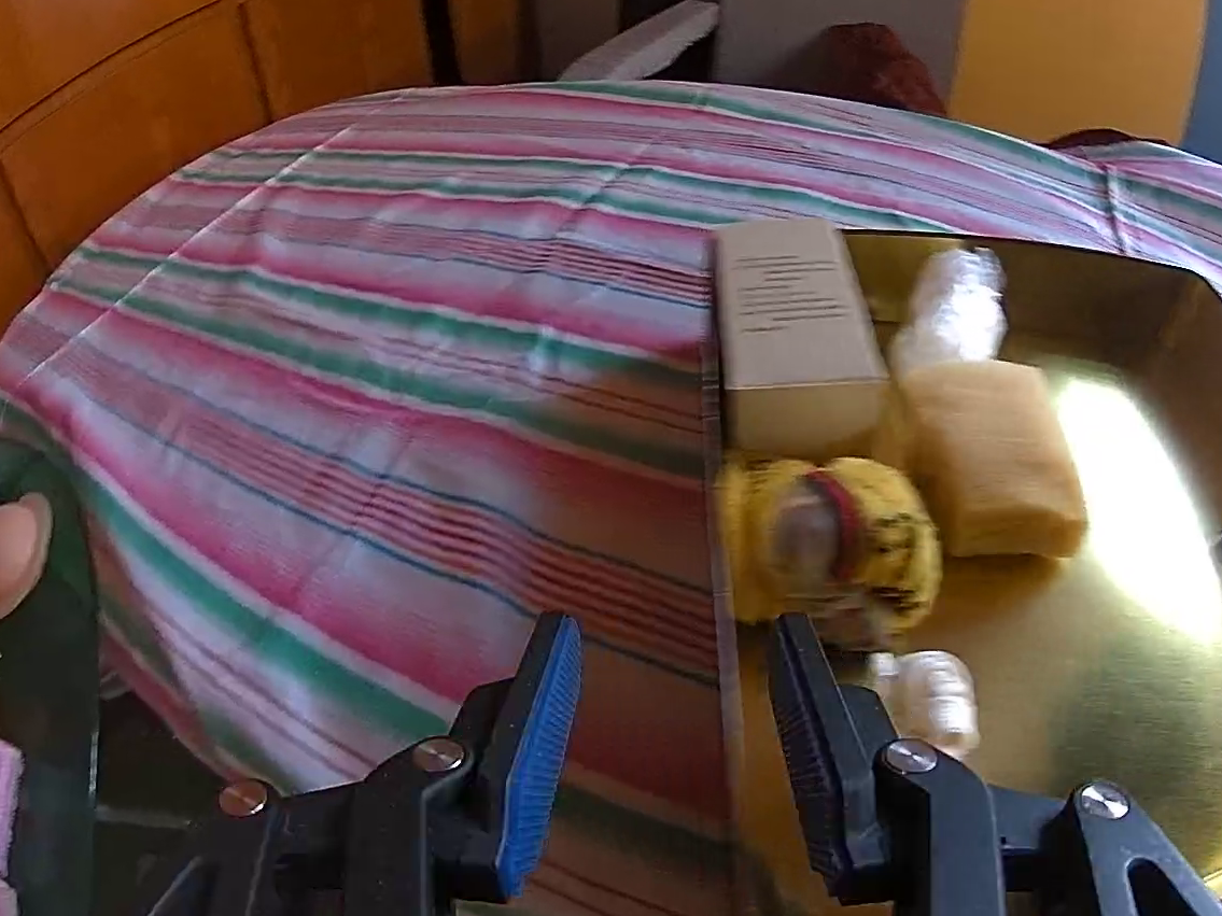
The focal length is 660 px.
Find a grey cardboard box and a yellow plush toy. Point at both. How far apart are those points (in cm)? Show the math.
Grey cardboard box: pixel (801, 327), depth ≈ 22.2 cm
Yellow plush toy: pixel (833, 543), depth ≈ 17.4 cm
Gap across the image ≈ 6.7 cm
Depth gap = 22.2 - 17.4 = 4.8 cm
Straight-line distance = sqrt(gap across the image^2 + depth gap^2) = sqrt(6.7^2 + 4.8^2) = 8.2 cm
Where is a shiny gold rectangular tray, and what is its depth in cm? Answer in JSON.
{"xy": [1173, 596], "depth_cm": 20.5}
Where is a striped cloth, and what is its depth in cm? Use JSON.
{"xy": [365, 370], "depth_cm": 29.9}
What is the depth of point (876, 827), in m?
0.068
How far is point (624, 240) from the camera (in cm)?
36.2
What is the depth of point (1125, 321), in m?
0.292
